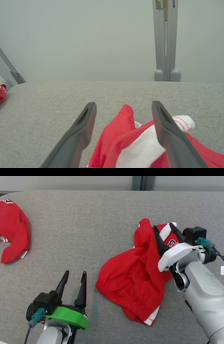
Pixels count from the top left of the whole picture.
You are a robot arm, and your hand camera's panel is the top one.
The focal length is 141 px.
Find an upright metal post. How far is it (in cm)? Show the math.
Location: (166, 35)
Edge pixels: (154, 37), (176, 36)
Span in pixels = √((176 − 154)² + (37 − 36)²) = 22 px
True span ≈ 7.7 cm
Distance from the camera = focal length × true span / span in pixels = 141 × 7.7 / 22 = 49.4 cm
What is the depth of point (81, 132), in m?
0.080
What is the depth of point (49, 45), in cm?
72.7
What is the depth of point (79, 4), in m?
0.539
